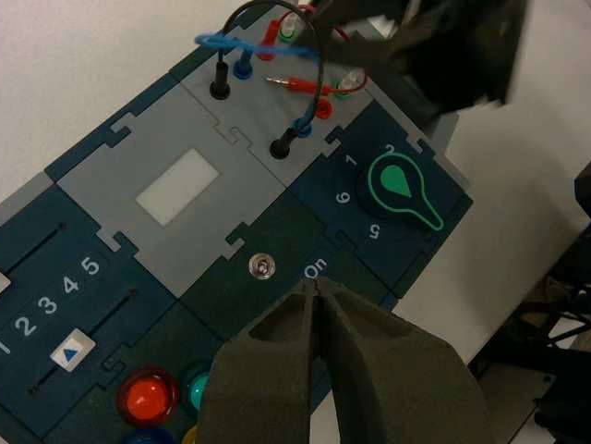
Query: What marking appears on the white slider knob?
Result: A blue triangle
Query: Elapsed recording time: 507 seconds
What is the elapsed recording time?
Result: The elapsed recording time is 507 seconds.
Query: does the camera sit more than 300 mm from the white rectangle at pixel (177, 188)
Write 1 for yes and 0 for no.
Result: 0
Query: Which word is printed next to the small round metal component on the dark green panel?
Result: The word "On"
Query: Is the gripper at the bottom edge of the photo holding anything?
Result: No object is visible in the grasp of the gripper, whose fingers appear to be closed together.
